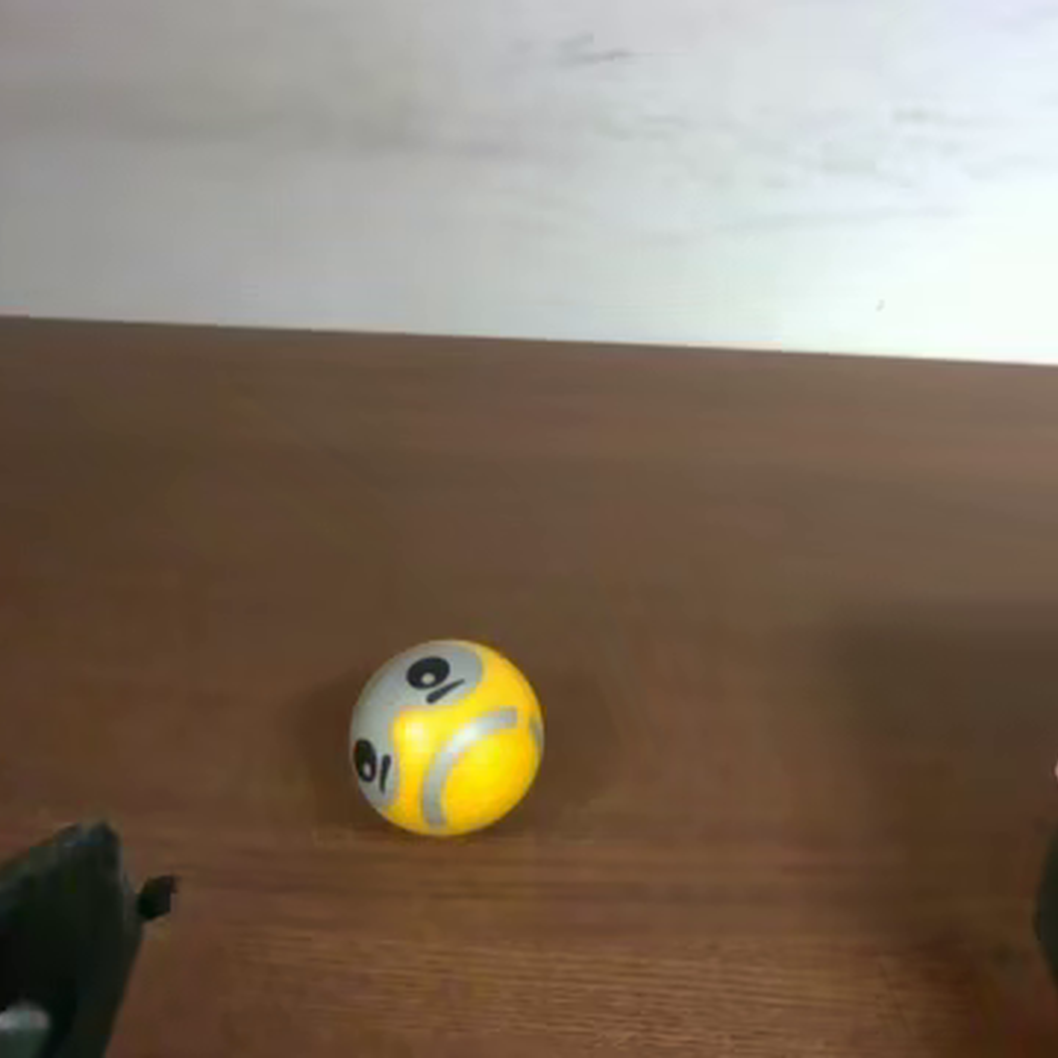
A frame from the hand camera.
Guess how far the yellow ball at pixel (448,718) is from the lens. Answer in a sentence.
The distance from the camera to the yellow ball at pixel (448,718) is 27.4 cm.
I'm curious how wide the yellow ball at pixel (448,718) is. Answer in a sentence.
The true width of the yellow ball at pixel (448,718) is 5.7 cm.
